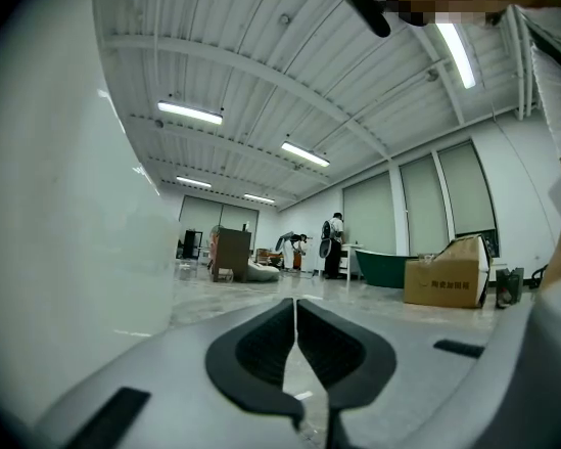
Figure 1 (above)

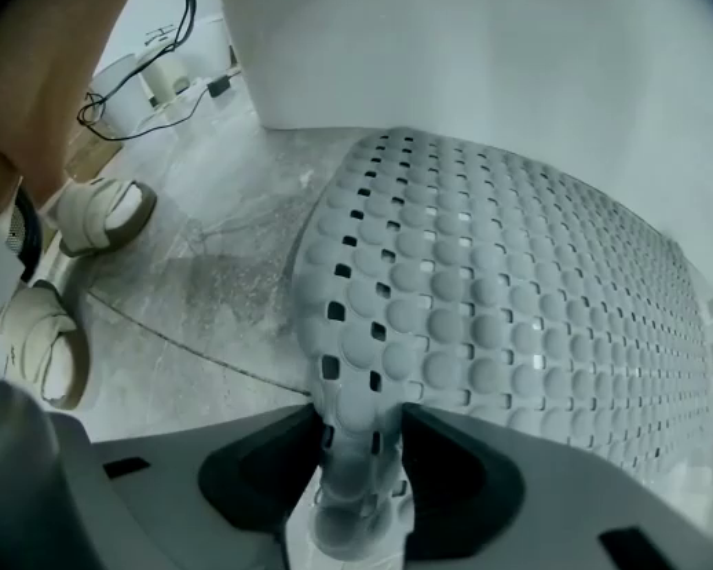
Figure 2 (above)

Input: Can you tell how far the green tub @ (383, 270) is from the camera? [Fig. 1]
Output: Its depth is about 2.36 m.
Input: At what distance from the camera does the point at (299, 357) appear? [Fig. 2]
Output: I'd say 0.13 m.
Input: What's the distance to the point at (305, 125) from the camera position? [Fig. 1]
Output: Somewhere near 2.87 m.
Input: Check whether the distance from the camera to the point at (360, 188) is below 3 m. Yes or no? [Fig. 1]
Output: No
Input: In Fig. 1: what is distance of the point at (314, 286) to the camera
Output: Approximately 2.42 m.
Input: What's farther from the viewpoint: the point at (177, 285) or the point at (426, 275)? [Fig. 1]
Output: My answer is the point at (177, 285).
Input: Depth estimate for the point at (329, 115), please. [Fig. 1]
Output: I'd say 2.30 m.
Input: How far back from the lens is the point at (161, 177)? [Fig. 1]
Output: Looks like 5.34 m.
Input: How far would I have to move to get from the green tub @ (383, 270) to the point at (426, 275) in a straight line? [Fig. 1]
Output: Roughly 1.23 m in a straight line.
